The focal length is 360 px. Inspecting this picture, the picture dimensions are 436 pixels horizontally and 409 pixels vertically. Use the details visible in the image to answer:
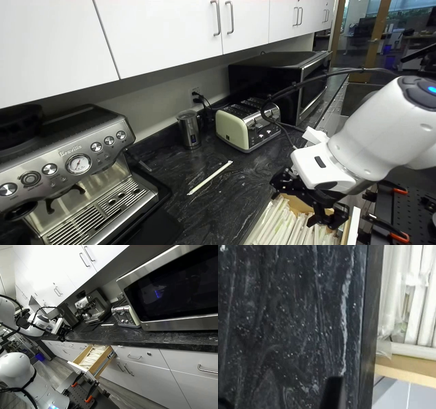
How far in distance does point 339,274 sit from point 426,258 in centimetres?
12.5

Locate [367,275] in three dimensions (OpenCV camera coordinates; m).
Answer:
(0.035, -0.044, 0.315)

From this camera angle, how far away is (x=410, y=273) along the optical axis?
1.332ft

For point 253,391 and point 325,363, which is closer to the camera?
point 325,363

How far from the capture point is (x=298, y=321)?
357 mm

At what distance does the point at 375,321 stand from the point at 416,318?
98 mm

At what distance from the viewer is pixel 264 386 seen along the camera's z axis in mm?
399

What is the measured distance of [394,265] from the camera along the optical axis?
0.41 meters

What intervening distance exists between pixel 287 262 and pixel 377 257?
8.4 cm

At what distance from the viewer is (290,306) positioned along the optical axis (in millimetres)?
357

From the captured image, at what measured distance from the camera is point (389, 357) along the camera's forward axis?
0.42m

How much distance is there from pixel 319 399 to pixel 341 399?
0.770ft

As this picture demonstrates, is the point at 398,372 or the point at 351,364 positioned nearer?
the point at 351,364

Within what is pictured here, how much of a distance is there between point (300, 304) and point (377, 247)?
0.294 ft

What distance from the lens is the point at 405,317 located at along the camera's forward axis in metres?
0.43

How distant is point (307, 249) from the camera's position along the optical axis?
333mm

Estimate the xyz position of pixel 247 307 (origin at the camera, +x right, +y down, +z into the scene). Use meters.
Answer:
(-0.080, -0.019, 0.385)

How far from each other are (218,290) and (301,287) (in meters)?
0.10

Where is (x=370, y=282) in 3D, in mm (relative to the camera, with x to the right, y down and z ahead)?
(39, -39, 321)

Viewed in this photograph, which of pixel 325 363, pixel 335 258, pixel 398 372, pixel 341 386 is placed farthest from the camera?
pixel 398 372

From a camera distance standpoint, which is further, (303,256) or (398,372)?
(398,372)

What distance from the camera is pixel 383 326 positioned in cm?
42.3

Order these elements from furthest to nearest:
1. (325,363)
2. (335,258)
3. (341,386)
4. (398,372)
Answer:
(398,372), (325,363), (335,258), (341,386)
